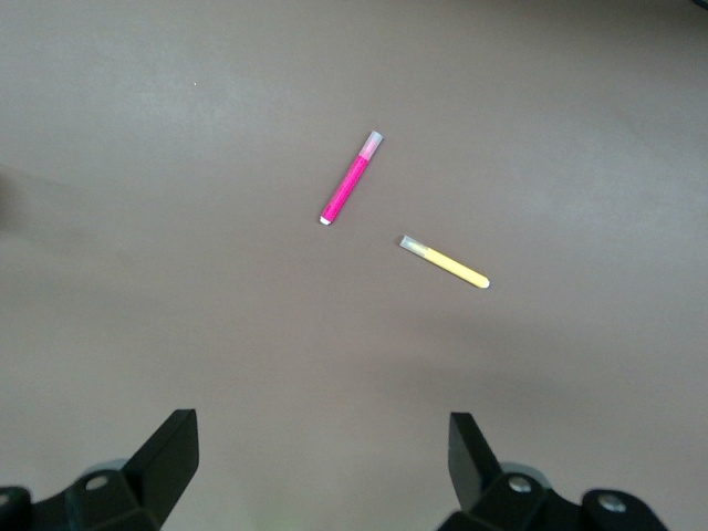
In the camera view, which side of the yellow pen at 409,243, left or right, faces toward the gripper?
1) left
2) right
Answer: 1
Scanning the photo from top to bottom, do you reach the yellow pen at 409,243 before the pink pen at 362,159?
1) no
2) yes
Answer: 1
